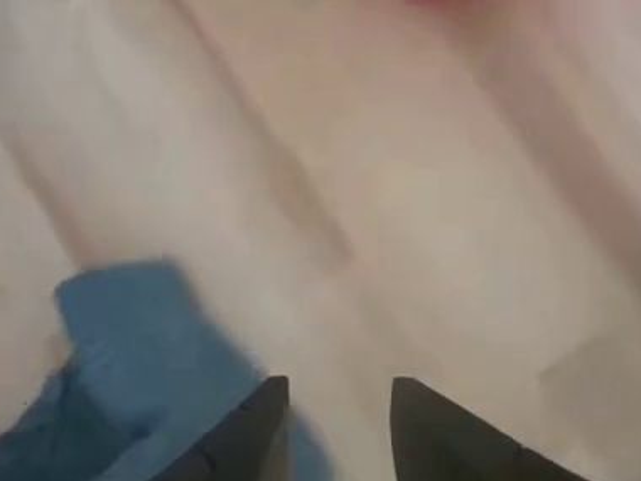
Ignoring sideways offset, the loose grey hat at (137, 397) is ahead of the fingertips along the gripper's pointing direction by 12.1 cm.
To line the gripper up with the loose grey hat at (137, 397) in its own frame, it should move 8.2 cm left and 7.0 cm down.
